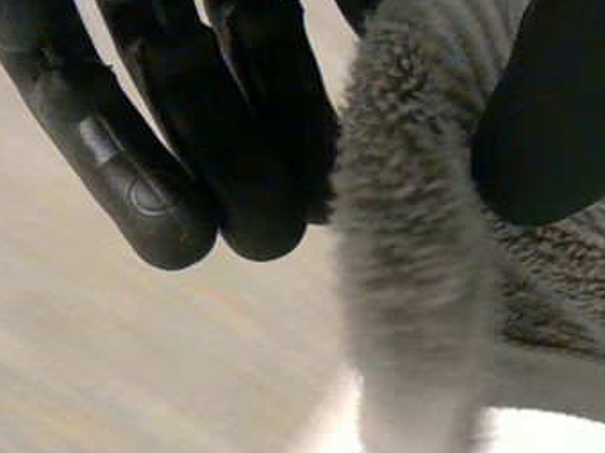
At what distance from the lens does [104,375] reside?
60.0 cm

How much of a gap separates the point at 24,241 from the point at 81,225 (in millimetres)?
46

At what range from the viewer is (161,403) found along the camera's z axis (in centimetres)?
61.4

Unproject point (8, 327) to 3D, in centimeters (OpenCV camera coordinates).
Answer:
(-24.0, 8.3, 57.8)

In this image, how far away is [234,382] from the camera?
624mm

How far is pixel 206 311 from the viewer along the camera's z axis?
0.609 metres

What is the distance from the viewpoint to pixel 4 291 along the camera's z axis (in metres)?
0.574

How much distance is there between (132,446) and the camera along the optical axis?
2.016ft

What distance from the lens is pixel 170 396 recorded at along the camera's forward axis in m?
0.614

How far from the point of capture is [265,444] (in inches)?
25.11

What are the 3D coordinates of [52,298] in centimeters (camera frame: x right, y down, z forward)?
(-20.4, 6.0, 58.1)

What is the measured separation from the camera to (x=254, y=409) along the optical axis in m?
0.631

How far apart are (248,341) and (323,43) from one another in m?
0.265

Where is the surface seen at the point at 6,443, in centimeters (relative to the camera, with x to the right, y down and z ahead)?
(-25.1, 18.4, 59.4)
